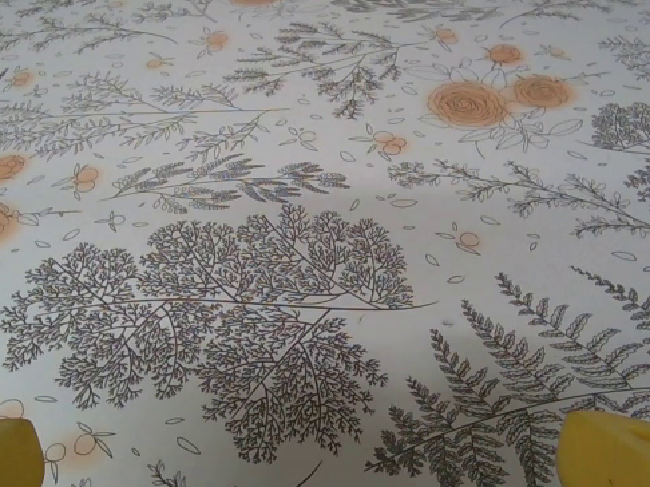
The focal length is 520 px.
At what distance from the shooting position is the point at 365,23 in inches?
13.01

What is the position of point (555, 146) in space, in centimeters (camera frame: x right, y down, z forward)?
(10.9, -4.6, 25.3)

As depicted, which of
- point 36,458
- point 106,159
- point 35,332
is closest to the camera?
point 36,458

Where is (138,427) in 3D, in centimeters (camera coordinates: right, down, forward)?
(-6.0, 5.9, 16.5)

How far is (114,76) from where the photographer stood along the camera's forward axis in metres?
0.295

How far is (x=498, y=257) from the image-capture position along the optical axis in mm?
210

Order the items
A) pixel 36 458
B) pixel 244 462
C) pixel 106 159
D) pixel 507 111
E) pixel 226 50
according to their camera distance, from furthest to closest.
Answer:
pixel 226 50 → pixel 507 111 → pixel 106 159 → pixel 244 462 → pixel 36 458

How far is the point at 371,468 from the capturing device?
0.157 meters

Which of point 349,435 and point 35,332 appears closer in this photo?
point 349,435

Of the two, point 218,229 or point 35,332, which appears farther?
point 218,229

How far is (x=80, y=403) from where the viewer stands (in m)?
0.169

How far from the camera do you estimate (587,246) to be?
213 millimetres

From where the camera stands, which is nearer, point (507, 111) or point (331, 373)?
point (331, 373)

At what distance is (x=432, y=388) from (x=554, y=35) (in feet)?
0.812

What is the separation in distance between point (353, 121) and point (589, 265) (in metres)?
0.127

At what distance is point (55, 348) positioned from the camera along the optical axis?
0.598 feet

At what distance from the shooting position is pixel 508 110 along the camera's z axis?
0.890 ft

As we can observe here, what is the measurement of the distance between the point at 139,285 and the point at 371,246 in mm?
93

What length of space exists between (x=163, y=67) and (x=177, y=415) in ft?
0.696

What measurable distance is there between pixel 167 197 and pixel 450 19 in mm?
217

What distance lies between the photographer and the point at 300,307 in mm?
195

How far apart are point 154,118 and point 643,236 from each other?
0.233 m

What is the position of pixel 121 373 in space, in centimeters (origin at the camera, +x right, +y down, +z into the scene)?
(-7.1, 4.5, 17.7)
